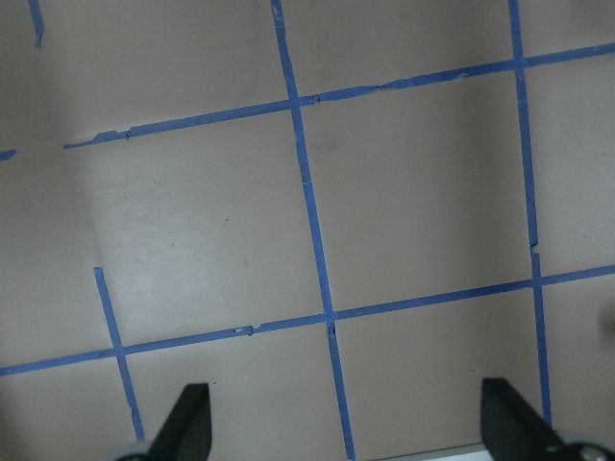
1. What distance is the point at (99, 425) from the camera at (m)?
0.530
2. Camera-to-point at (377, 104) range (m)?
0.469
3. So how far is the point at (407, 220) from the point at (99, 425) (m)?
0.438
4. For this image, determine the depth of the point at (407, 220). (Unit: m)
0.491
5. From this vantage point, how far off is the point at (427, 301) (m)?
0.507
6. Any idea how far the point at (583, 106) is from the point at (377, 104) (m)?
0.221
